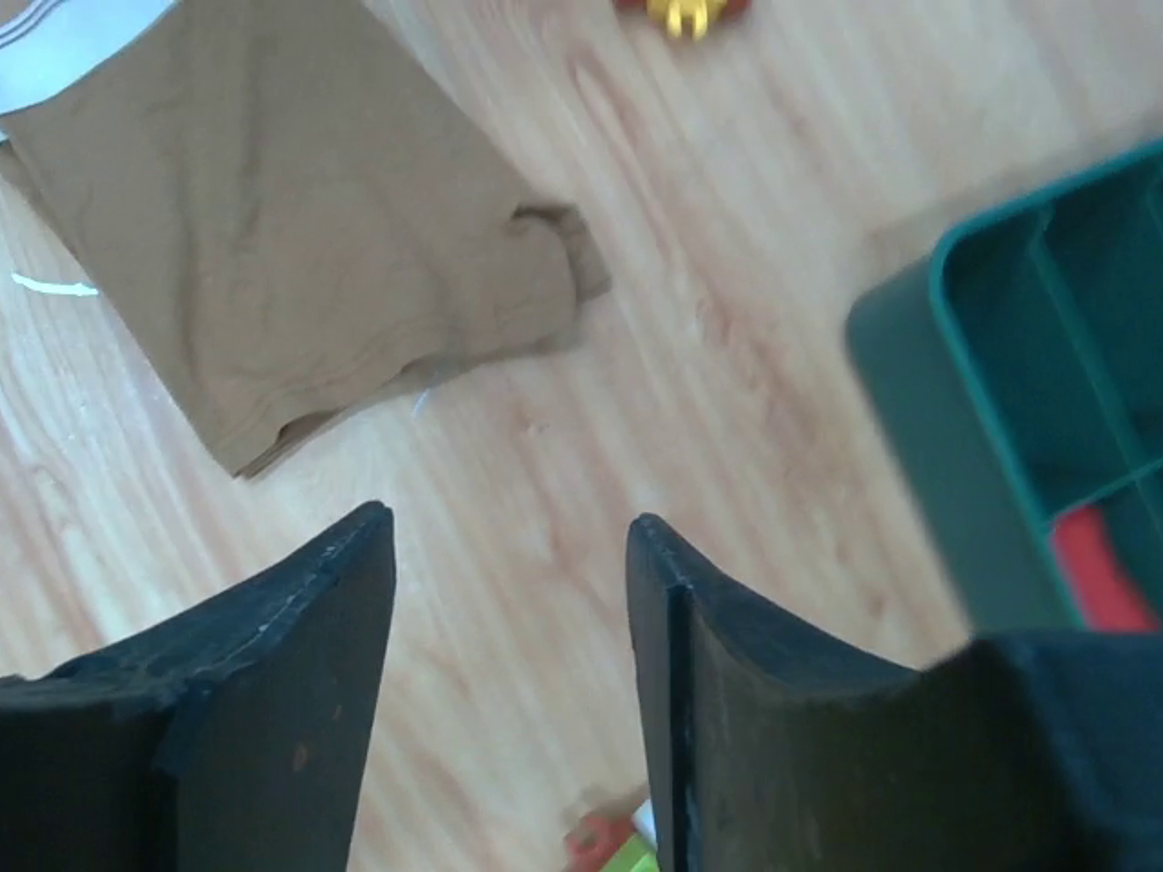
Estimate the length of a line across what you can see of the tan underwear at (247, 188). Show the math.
Real size ≈ 16.7 cm
Opposite edges: (106, 295), (415, 63)
Size in the image = sqrt((415 - 106)^2 + (295 - 63)^2) = 386 px
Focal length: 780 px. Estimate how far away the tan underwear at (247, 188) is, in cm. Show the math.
Depth = focal length * real size / size in the image = 780 * 16.7 / 386 = 33.7 cm
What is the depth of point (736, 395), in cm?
35.5
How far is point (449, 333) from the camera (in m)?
0.34
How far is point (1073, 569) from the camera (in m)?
0.35
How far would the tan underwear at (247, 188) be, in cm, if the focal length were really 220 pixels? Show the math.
Depth = focal length * real size / size in the image = 220 * 16.7 / 386 = 9.5 cm
